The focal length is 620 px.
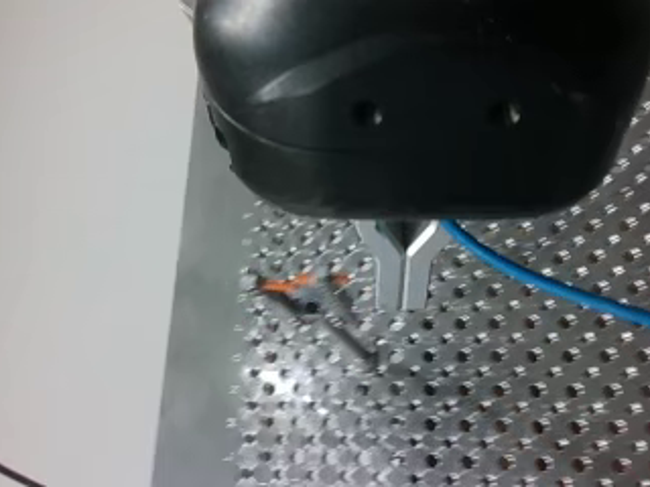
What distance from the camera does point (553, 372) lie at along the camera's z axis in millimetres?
352

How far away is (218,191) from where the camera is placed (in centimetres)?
44.7

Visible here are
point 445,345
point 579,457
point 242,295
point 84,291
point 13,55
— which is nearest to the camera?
point 579,457

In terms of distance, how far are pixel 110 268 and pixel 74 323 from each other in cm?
4.5

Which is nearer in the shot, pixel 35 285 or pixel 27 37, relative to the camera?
pixel 35 285

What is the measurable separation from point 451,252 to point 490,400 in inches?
3.72

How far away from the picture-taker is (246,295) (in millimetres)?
413

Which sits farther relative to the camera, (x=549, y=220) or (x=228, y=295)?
(x=228, y=295)

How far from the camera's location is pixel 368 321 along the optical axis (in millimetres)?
387

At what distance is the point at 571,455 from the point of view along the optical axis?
13.08 inches

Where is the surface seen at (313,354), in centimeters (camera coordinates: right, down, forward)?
(-0.7, 7.0, 38.7)

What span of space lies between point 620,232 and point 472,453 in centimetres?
16.0

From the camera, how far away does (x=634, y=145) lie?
385mm

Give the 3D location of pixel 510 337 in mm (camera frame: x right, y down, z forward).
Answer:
(111, 56, 363)

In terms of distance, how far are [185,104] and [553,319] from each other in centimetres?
31.4

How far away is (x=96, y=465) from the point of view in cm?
39.6

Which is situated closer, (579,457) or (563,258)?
(579,457)

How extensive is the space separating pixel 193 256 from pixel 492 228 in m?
0.20

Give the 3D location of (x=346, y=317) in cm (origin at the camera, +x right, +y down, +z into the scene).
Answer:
(1.4, 4.7, 39.0)

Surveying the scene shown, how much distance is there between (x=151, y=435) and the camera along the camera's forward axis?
0.40 meters

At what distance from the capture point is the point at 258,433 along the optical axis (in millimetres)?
379

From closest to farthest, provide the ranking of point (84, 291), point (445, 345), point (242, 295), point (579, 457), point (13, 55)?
point (579, 457) < point (445, 345) < point (242, 295) < point (84, 291) < point (13, 55)

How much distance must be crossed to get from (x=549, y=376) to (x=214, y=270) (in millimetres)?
226
